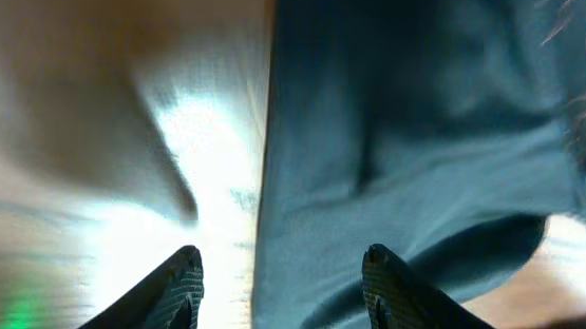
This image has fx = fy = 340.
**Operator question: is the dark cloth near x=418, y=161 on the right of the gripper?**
Yes.

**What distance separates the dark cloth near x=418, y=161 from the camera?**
116 millimeters.

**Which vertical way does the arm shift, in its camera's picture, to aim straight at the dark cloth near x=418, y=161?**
Up.

